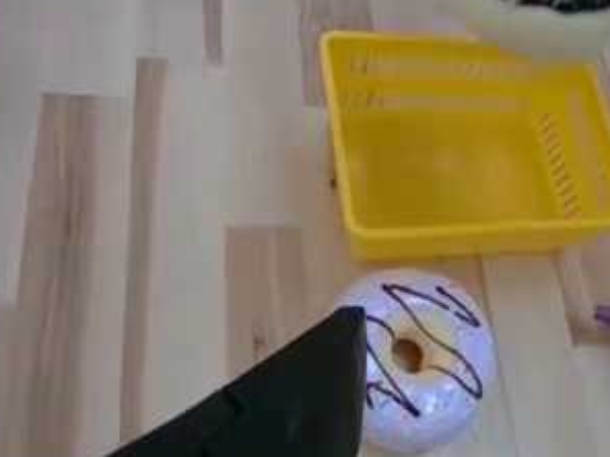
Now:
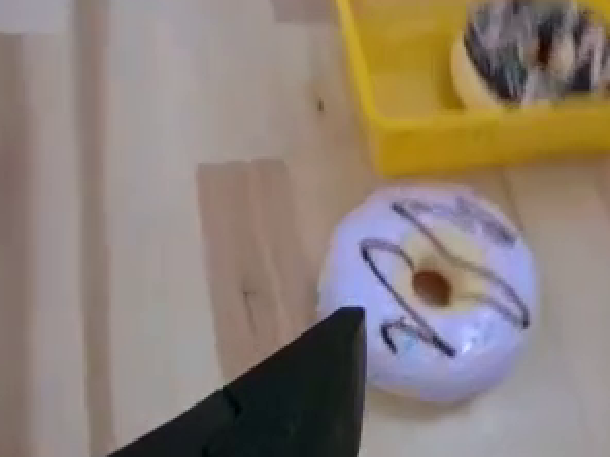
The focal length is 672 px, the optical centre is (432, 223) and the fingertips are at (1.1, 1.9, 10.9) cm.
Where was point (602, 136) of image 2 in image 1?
[562, 240]
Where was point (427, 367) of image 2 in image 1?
[395, 423]
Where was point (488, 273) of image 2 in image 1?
[453, 350]
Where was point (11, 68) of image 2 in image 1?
[81, 126]
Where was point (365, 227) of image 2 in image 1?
[360, 300]
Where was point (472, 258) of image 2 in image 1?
[442, 336]
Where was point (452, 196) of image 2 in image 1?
[432, 282]
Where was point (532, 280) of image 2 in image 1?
[489, 359]
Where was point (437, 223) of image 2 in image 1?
[417, 303]
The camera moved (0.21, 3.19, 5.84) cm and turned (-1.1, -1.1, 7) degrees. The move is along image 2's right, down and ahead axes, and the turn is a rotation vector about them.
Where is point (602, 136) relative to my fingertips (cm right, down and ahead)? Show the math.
Match in image 1: (562, 240)
Lens distortion: small
Without the rotation = (562, 240) rotated by (1.1, 1.1, -7) degrees = (576, 210)
Parallax in y = 210 - 136 = 74 px
Pixels from centre = 210 - 223 = -13 px
Depth = (focal length · move down - pixels from centre · move ahead) / parallax = (672 · 3.19 - (-13) · 5.84) / 74 = (2143.68 - (-75.92)) / 74 = 2219.6 / 74 = 30.0 cm
Right of the camera = (x - centre x) · depth / focal length = (602 - 432) · 30.0 / 672 = 7.6 cm
Down from the camera = (y - centre y) · depth / focal length = (136 - 223) · 30.0 / 672 = -3.9 cm
From the fingertips = (right, down, depth) - fingertips = (7.6, -3.9, 30.0) - (1.1, 1.9, 10.9) = (6.5, -5.8, 19.1) cm
Would the fingertips close on that exact spot? no
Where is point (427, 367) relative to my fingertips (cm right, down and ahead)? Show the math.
Match in image 1: (395, 423)
Lens distortion: small
Without the rotation = (395, 423) rotated by (1.1, 1.1, -7) degrees = (432, 411)
Parallax in y = 411 - 367 = 44 px
Pixels from centre = 411 - 223 = 188 px
Depth = (focal length · move down - pixels from centre · move ahead) / parallax = (672 · 3.19 - 188 · 5.84) / 44 = (2143.68 - 1097.92) / 44 = 1045.76 / 44 = 23.8 cm
Right of the camera = (x - centre x) · depth / focal length = (427 - 432) · 23.8 / 672 = -0.2 cm
Down from the camera = (y - centre y) · depth / focal length = (367 - 223) · 23.8 / 672 = 5.1 cm
From the fingertips = (right, down, depth) - fingertips = (-0.2, 5.1, 23.8) - (1.1, 1.9, 10.9) = (-1.3, 3.2, 12.9) cm
Would the fingertips close on that exact spot? no
